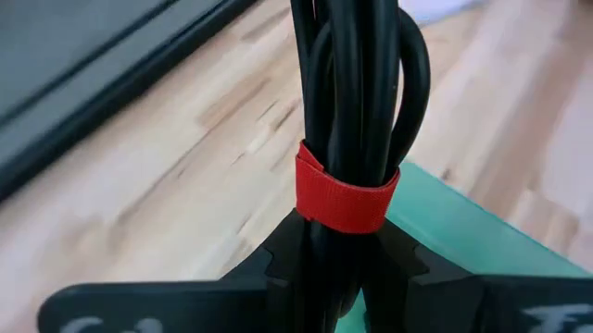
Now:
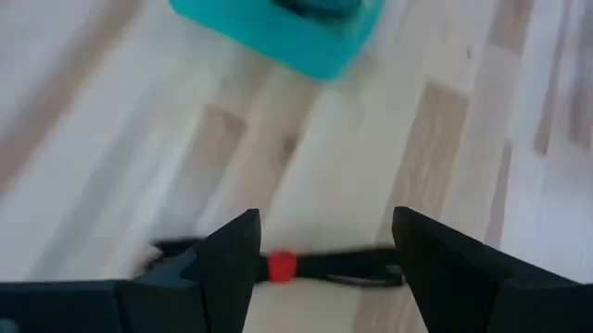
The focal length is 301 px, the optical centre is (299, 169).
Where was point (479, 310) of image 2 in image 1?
on the gripper
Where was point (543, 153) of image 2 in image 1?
out of view
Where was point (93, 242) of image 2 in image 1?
out of view
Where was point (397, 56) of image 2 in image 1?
out of view
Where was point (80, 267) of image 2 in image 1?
out of view
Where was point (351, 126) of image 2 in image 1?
out of view
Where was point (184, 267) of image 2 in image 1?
on the gripper
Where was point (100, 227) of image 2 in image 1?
out of view
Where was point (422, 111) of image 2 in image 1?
out of view
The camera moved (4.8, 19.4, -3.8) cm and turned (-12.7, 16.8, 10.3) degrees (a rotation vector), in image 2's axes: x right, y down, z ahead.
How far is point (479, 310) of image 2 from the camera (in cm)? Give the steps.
Match in image 1: it moves with the camera, so can't triangulate
Estimated depth ≈ 6.3 cm
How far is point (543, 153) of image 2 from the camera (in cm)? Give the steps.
Match in image 1: out of view, so can't triangulate
Estimated depth ≈ 28.5 cm
